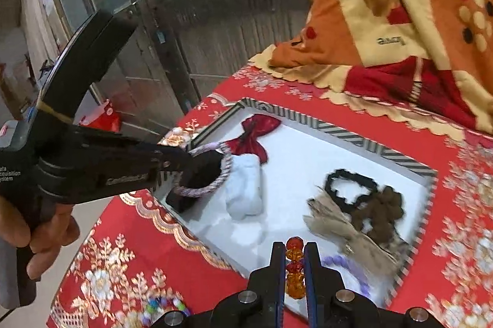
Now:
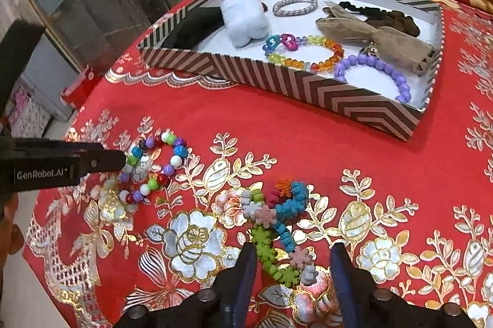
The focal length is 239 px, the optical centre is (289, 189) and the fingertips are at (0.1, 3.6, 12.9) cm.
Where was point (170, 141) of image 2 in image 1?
[181, 309]
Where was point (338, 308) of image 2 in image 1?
out of view
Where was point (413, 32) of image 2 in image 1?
[395, 218]
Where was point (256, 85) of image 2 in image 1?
[246, 279]
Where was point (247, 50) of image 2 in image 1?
[243, 225]
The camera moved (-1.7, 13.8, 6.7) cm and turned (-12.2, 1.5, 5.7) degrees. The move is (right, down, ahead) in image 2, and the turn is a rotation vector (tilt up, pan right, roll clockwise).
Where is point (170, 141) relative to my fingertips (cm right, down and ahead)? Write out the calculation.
Match in image 1: (181, 309)
Lens distortion: too large to triangulate
Estimated depth ≈ 18.3 cm
Right of the camera ≈ -10.1 cm
Down from the camera ≈ -4.1 cm
From the fingertips = (right, down, depth) - fingertips = (-10.1, -4.1, 18.3) - (0.1, 3.6, 12.9) = (-10.2, -7.7, 5.4) cm
If I closed now, would that point be between the fingertips? no
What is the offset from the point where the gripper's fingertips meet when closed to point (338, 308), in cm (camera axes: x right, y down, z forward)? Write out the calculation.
Match in image 1: out of view, so can't triangulate
Estimated depth ≈ 12.7 cm
Right of the camera ≈ 3.0 cm
Down from the camera ≈ 7.1 cm
From the fingertips = (right, down, depth) - fingertips = (3.0, 7.1, 12.7) - (0.1, 3.6, 12.9) = (2.9, 3.5, -0.2) cm
If I closed now, would that point be between the fingertips? no
